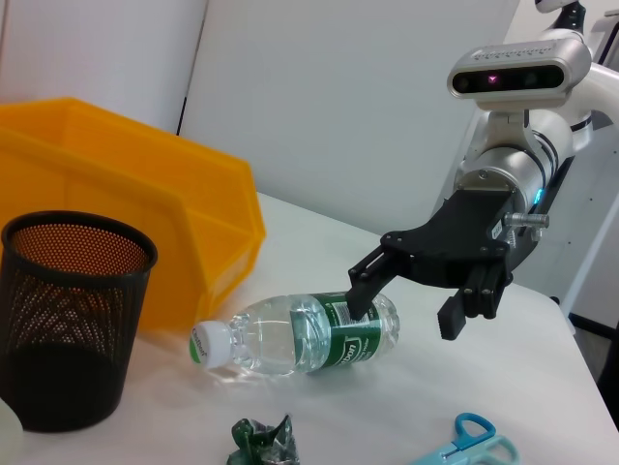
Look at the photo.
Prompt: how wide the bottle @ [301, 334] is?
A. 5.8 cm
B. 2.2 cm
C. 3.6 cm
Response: A

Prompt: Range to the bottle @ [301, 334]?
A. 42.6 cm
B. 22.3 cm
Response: A

